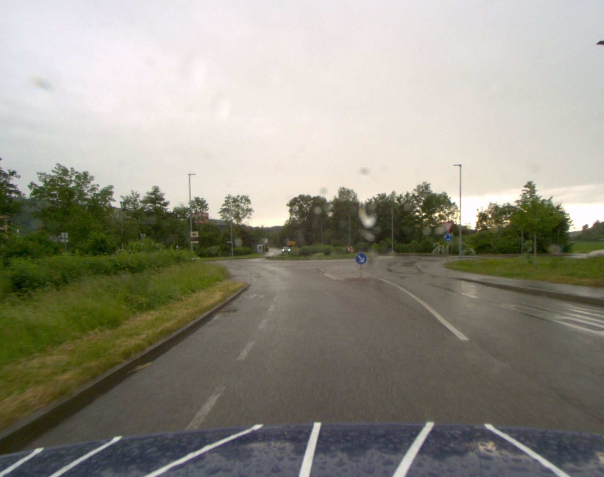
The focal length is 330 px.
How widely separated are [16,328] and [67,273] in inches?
158

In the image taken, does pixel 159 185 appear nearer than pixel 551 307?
No

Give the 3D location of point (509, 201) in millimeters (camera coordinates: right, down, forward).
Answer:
(37447, -6582, 58300)

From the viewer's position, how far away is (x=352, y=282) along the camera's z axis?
15752 mm

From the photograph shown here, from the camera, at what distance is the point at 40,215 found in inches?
2522

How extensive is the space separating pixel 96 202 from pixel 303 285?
55.9m

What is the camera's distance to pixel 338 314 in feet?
27.3

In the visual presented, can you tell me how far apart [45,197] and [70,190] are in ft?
12.1

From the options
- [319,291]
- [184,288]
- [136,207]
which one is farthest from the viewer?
[136,207]

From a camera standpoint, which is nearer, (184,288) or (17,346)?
(17,346)

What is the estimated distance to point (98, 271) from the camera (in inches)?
390

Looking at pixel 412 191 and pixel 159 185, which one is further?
pixel 159 185

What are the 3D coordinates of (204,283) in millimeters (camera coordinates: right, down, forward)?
(-3689, 1751, 12923)

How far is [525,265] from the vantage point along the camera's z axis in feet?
68.3

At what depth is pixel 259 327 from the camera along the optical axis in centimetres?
750

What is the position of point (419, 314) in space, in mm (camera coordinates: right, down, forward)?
(2863, 1838, 7807)

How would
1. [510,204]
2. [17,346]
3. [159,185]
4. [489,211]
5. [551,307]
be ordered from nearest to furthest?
[17,346], [551,307], [510,204], [489,211], [159,185]

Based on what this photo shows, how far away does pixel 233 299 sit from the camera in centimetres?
1158

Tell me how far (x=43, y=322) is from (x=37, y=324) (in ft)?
1.01

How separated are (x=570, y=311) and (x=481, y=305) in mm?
1936

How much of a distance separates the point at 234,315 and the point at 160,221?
69.3 meters

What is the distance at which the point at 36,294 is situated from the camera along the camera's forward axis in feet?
25.2

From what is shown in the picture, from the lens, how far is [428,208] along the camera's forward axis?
5656 centimetres
